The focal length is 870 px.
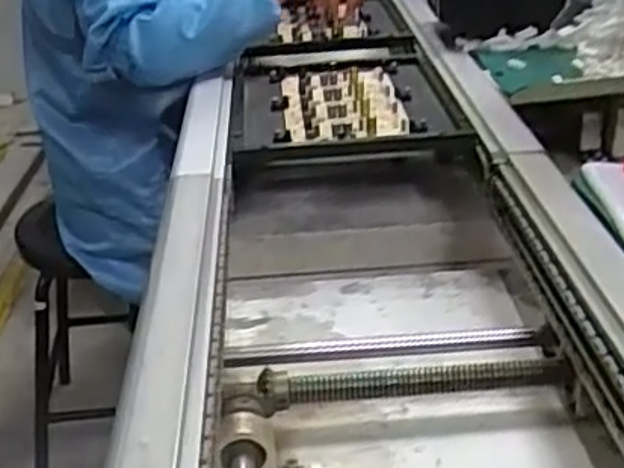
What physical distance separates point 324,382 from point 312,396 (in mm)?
14

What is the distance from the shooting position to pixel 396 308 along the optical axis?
30.39 inches

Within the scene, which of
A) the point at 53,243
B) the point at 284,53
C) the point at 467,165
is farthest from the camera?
the point at 53,243

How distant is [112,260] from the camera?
1.23 metres

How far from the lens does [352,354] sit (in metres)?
0.65

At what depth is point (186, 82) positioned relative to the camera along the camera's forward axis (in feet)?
3.48

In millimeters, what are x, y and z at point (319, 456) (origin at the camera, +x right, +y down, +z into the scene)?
(5, 155, 602)

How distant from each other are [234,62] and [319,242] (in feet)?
0.99

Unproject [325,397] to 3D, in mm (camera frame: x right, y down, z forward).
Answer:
(10, 117, 620)

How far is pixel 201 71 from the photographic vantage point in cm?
105.0

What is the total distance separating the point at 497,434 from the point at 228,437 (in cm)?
19.8

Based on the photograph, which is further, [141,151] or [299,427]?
[141,151]

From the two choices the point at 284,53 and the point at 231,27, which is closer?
the point at 231,27

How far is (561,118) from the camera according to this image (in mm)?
1046

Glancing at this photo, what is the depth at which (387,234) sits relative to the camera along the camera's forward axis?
920mm

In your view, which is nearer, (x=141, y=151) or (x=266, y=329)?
(x=266, y=329)

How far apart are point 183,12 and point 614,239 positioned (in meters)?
0.60

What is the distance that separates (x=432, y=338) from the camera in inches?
26.29

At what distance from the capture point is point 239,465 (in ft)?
1.79

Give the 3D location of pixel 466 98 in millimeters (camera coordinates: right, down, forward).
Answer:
(163, -143, 920)

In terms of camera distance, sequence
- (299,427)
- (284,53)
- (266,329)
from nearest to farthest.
1. (299,427)
2. (266,329)
3. (284,53)

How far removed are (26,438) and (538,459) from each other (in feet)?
3.82
